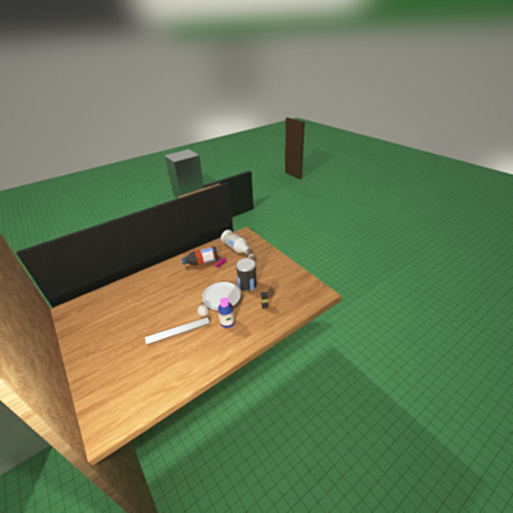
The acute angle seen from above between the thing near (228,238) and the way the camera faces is 40°.
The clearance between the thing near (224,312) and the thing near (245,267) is 13.3cm.
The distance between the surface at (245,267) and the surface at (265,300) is 14.4cm.
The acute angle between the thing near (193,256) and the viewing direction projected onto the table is 71°.
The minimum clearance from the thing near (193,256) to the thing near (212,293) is 14.0cm.
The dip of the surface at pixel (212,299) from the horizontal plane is 1°.
